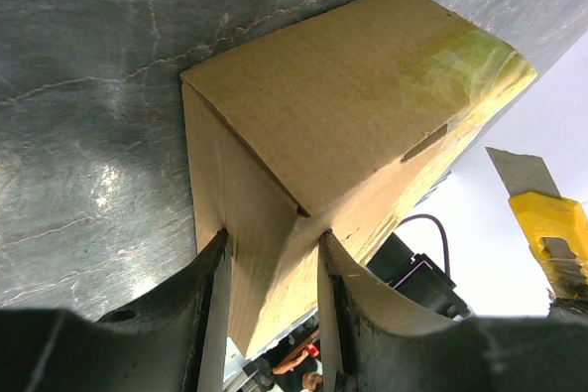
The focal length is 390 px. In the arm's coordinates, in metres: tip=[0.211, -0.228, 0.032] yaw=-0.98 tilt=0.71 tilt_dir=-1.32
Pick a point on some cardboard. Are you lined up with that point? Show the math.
Cardboard: at (352, 98)
Going straight down, the gripper lands at: (272, 239)
Offset right in the picture: about 0.025 m
Offset up in the picture: about 0.065 m
Picture right, in the arm's axes = (cos(yaw), sin(yaw)) = (cos(-0.98), sin(-0.98)) = (0.557, -0.830)
Picture up, in the arm's axes = (-sin(yaw), cos(yaw)) = (0.830, 0.557)
Move = offset right * picture right + offset up * picture up = 0.025 * (0.557, -0.830) + 0.065 * (0.830, 0.557) = (0.068, 0.015) m
New position = tip + move = (0.211, -0.228) + (0.068, 0.015) = (0.279, -0.213) m
Distance to move = sqrt(0.068^2 + 0.015^2) = 0.070 m
Lined up (within 0.02 m)? 0.070 >= 0.02, so no
